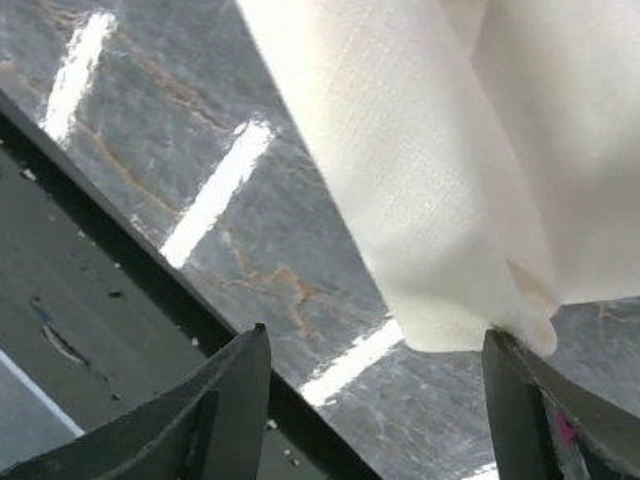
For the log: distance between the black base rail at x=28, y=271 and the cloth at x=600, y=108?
0.246 meters
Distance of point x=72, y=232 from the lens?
0.261 meters
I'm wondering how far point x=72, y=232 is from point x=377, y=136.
0.167 meters
